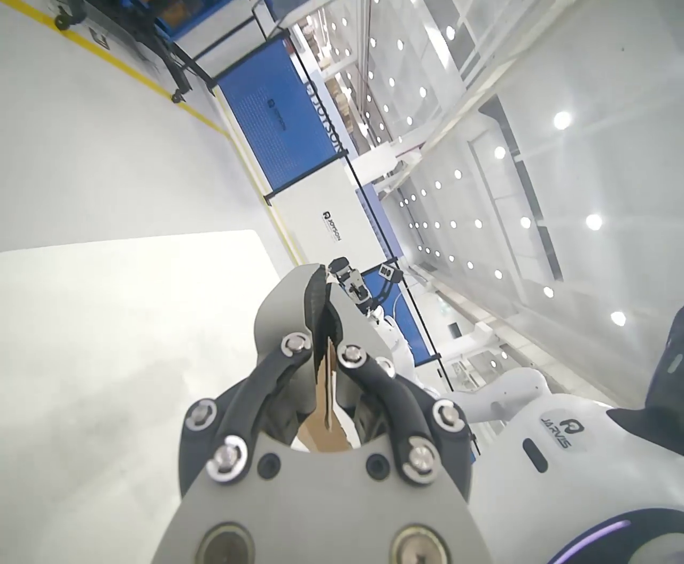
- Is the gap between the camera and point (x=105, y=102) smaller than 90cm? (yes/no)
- no
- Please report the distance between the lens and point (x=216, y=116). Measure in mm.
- 2888mm
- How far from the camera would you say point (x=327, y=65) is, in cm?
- 447.2cm
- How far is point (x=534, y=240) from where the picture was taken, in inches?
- 173.1in
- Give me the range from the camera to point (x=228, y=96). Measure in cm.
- 305.7cm
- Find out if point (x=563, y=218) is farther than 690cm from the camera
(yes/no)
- no
